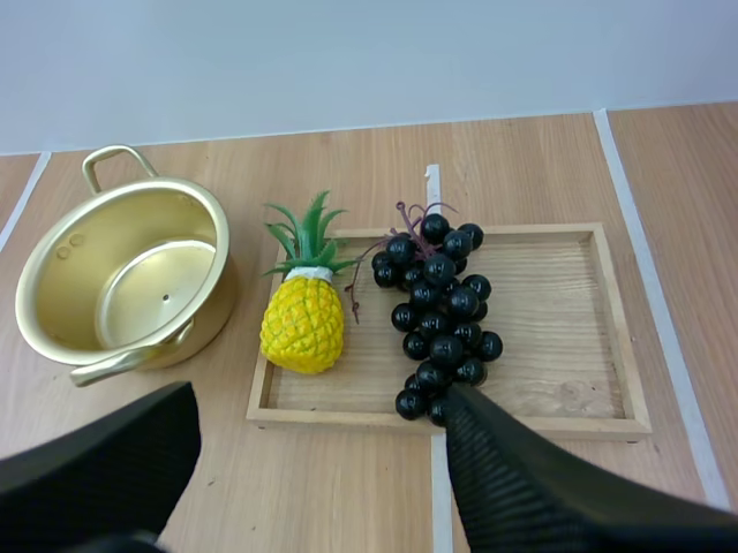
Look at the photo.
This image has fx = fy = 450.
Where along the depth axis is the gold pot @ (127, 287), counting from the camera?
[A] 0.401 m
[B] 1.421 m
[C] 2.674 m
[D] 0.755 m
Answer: [A] 0.401 m
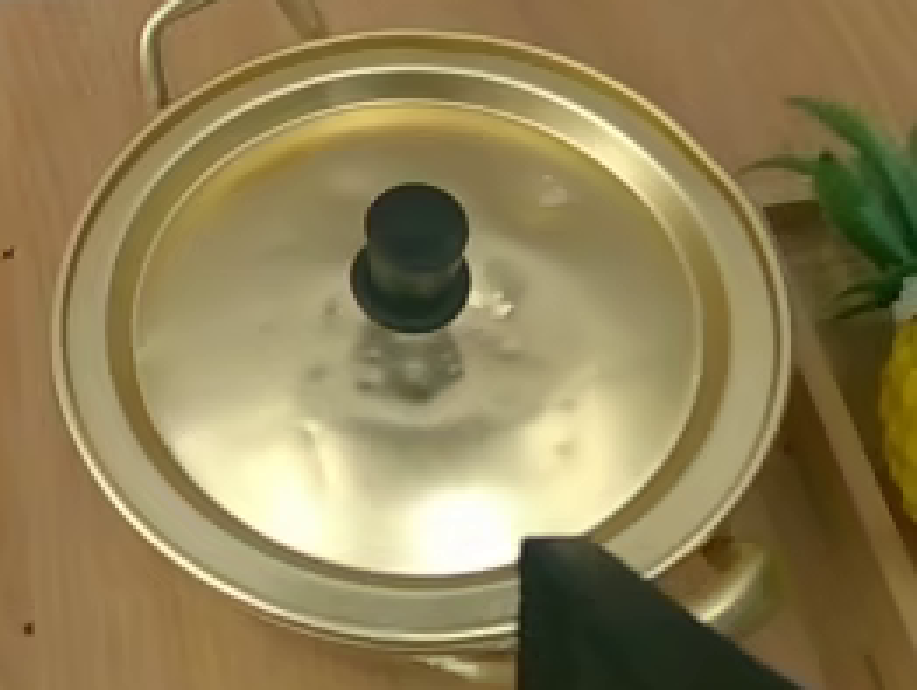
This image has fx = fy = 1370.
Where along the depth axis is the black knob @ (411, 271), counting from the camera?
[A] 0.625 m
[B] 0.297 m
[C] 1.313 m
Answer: [B] 0.297 m
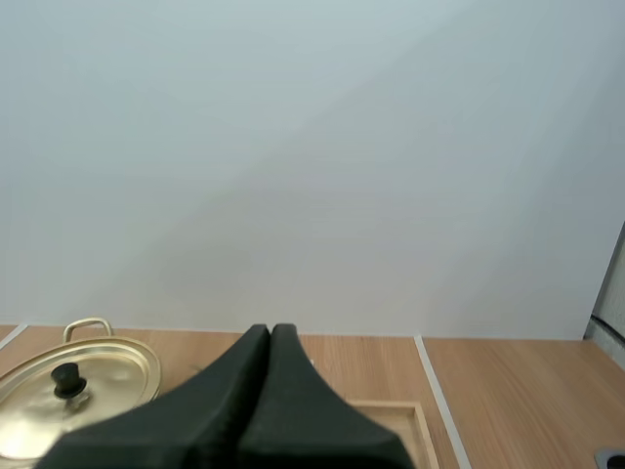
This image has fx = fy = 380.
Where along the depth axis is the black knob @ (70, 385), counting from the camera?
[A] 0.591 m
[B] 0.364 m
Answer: [B] 0.364 m
